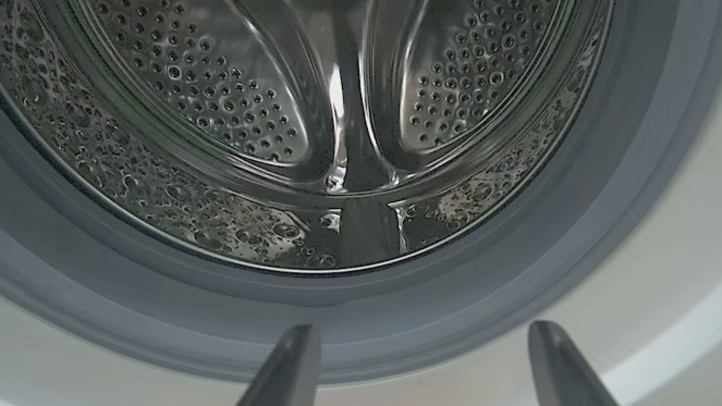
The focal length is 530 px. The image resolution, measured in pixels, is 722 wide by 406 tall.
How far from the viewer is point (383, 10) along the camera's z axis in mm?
493

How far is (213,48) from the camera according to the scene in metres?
0.568

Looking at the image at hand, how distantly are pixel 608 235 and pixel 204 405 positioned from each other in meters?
0.217

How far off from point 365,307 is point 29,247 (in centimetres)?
14.8

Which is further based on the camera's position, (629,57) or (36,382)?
(36,382)

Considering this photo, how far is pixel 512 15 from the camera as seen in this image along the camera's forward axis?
50.3 centimetres

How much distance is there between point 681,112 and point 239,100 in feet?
1.510

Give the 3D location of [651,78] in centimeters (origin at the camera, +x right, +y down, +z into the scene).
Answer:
(10.7, -4.6, 19.5)

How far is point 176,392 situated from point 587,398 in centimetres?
24.3

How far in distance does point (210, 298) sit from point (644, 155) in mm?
209

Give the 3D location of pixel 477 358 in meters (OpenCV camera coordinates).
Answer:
(0.059, 0.080, 0.262)

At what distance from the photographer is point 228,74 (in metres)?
0.574

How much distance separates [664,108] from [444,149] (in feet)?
1.224

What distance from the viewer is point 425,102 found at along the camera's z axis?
55.1cm

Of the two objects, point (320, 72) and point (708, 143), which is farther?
point (320, 72)

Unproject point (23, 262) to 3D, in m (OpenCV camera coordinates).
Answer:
(-0.140, 0.026, 0.232)

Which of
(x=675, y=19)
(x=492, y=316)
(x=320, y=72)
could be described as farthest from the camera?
(x=320, y=72)

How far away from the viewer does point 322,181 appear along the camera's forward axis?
598mm

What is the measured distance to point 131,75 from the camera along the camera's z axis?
0.585 metres

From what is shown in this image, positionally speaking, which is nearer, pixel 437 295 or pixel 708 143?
pixel 708 143

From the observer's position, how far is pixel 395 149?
0.578 m

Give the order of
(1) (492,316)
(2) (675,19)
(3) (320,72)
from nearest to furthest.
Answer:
(2) (675,19), (1) (492,316), (3) (320,72)

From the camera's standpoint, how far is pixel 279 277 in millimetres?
300
